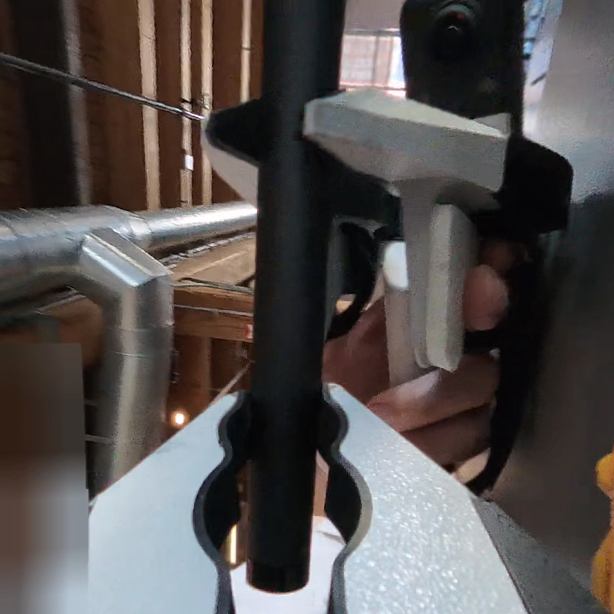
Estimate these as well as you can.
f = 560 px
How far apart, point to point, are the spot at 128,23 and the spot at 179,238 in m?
That's roughly 1.39 metres.

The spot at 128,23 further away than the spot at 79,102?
yes

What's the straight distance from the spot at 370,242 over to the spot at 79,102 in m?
Approximately 3.55 metres.

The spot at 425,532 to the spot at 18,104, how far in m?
The distance is about 3.83 metres.

